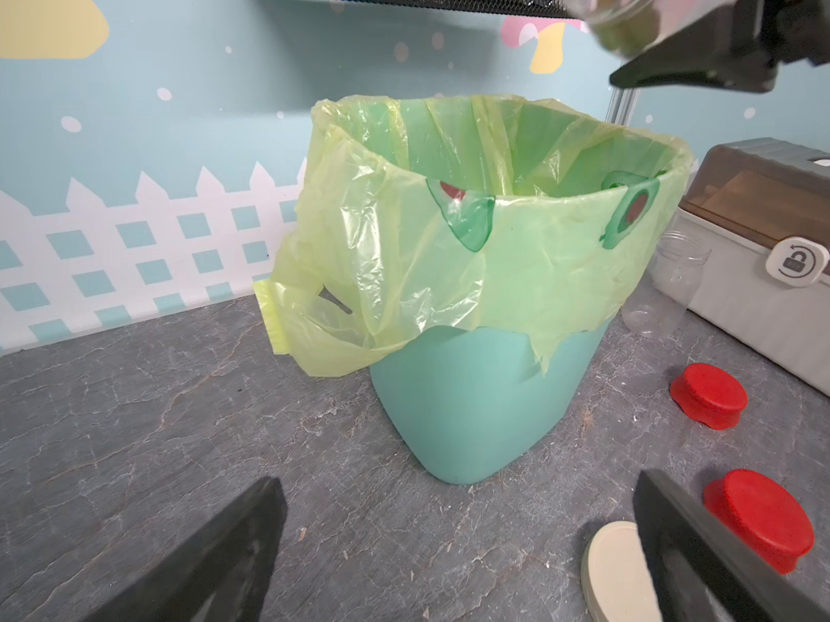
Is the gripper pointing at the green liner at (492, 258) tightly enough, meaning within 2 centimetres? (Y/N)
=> N
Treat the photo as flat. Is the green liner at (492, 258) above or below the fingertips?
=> above
